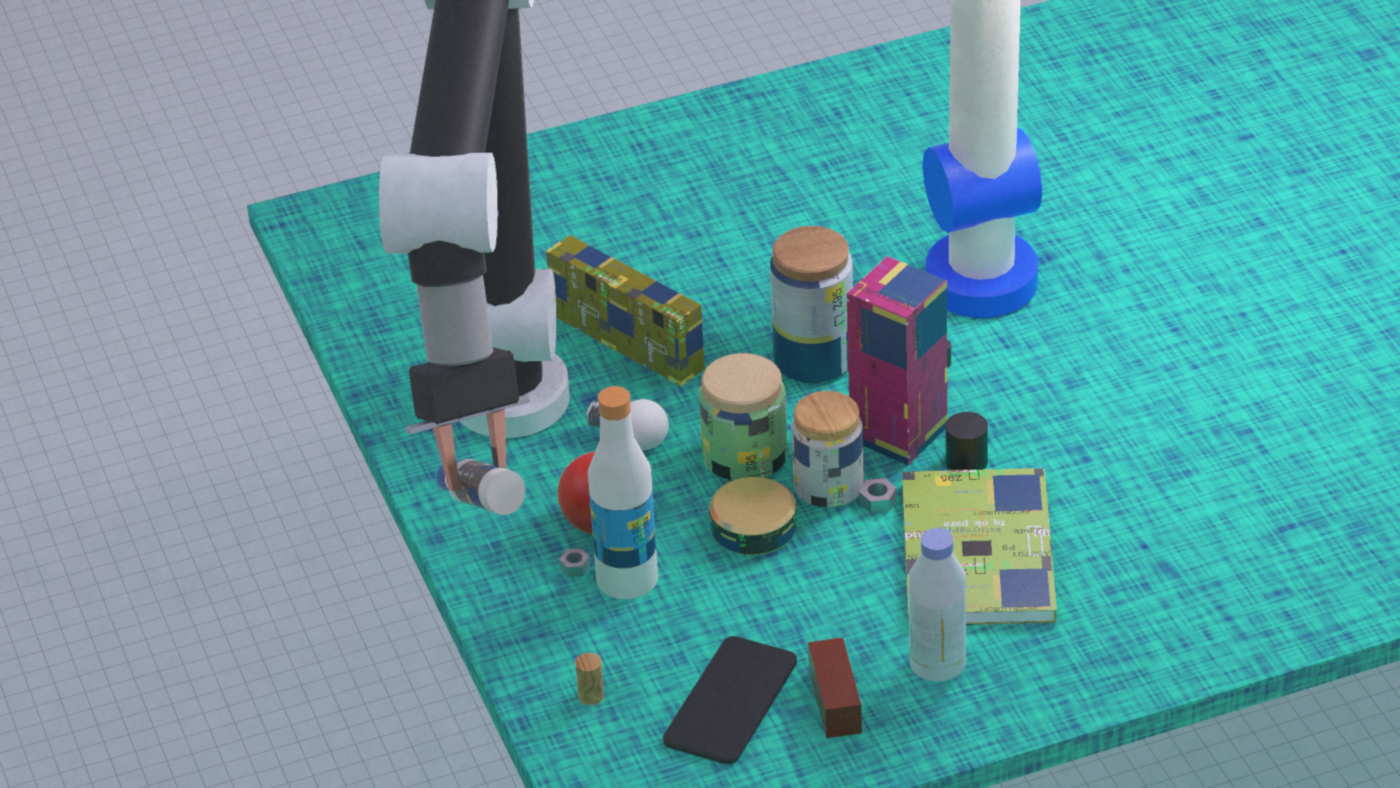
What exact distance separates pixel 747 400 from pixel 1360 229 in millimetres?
764

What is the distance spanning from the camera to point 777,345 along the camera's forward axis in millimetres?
4143

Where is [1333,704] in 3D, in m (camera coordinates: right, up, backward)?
(0.779, -0.382, -4.960)

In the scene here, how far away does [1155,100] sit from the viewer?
4.508 m

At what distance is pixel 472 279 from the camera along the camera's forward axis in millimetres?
3762

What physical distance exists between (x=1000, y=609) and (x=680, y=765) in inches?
14.00

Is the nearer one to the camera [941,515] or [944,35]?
[941,515]

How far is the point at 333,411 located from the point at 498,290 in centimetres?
148.6

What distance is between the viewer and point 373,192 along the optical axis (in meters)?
4.438

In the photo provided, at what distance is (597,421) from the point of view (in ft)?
13.389

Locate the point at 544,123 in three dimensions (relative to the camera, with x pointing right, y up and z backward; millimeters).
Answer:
(-230, 400, -5965)

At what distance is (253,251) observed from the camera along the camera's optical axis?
18.884ft

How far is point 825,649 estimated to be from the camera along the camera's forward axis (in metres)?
3.794

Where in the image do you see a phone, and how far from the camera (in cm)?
[730, 700], 378.9 cm

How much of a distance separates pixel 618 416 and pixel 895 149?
2.587 feet

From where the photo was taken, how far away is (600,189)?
4425 millimetres

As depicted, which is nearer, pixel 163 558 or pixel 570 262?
pixel 570 262

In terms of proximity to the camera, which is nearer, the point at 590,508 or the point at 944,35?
the point at 590,508
